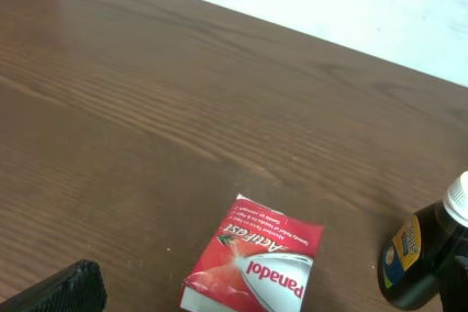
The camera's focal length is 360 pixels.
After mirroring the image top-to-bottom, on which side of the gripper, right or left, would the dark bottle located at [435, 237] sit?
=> right
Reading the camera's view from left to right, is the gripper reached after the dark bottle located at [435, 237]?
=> no
